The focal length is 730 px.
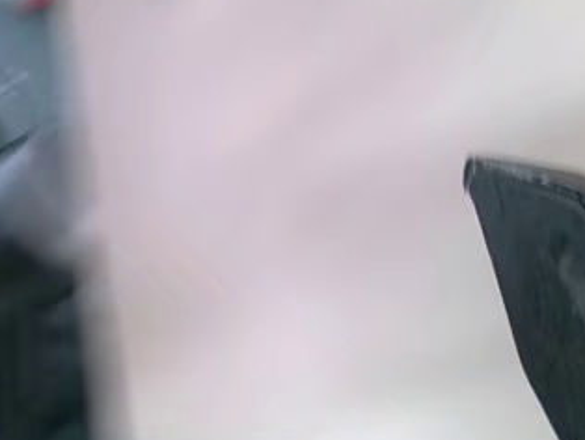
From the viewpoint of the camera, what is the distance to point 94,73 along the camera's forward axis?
29.8 cm

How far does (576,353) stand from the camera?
0.275 ft

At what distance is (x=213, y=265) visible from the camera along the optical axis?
24.8cm

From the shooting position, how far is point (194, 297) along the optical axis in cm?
24.6

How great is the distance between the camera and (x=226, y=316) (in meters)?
0.24

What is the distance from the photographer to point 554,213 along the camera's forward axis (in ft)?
0.28

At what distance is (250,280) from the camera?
0.794 ft

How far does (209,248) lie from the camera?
25.1cm
